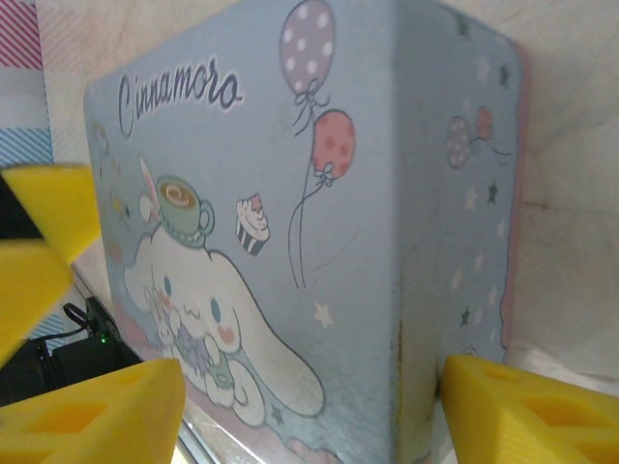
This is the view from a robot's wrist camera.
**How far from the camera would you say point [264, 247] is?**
Roughly 0.096 m from the viewpoint.

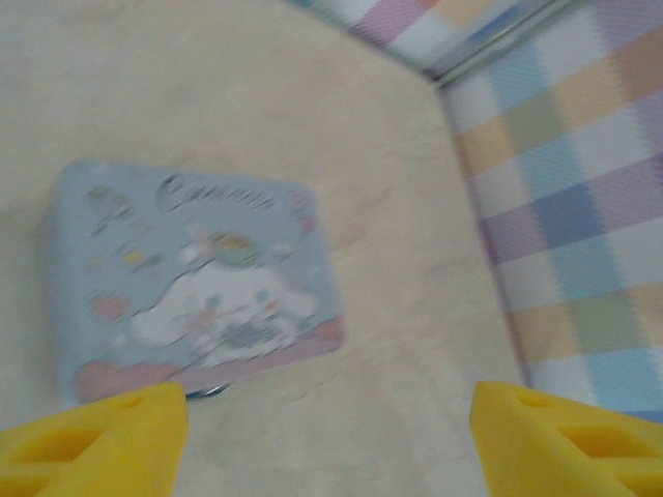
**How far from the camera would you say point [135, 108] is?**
Roughly 0.325 m from the viewpoint.

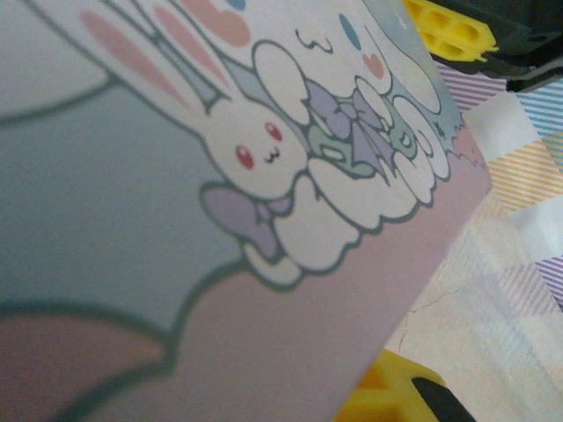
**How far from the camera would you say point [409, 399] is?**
Roughly 0.056 m from the viewpoint.

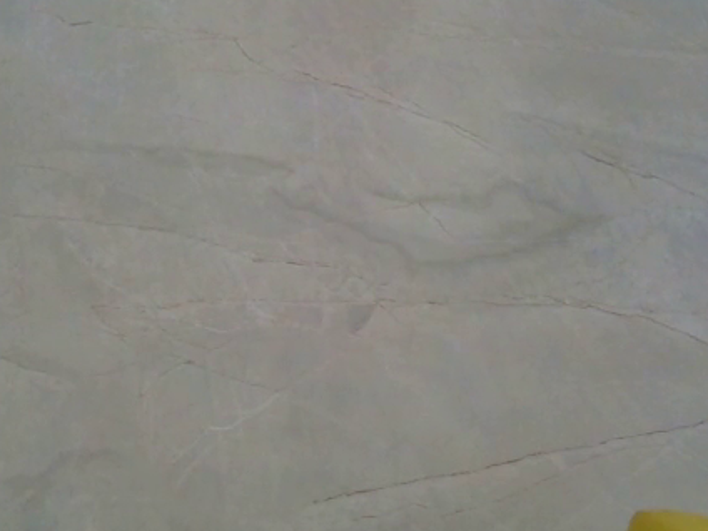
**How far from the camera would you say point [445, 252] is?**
Roughly 0.195 m from the viewpoint.

